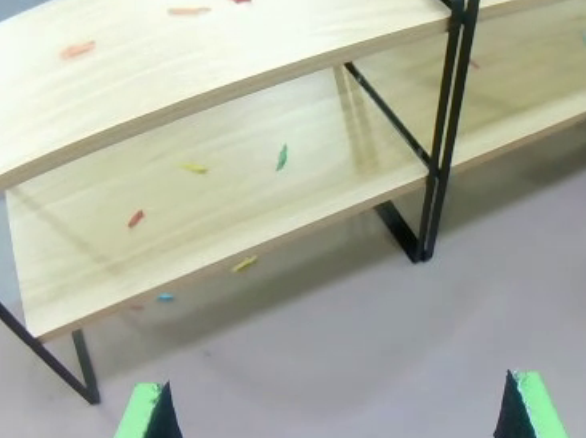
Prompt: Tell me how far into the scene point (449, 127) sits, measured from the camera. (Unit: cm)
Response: About 48.4 cm from the camera.

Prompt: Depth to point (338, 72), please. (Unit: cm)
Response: Maybe 64.0 cm.

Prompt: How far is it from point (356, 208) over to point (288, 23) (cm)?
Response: Straight line: 19.4 cm.

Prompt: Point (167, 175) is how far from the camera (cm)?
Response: About 56.9 cm.

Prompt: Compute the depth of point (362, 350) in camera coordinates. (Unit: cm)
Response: Point (362, 350) sits about 61.2 cm away.

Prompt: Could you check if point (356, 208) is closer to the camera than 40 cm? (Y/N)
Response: N

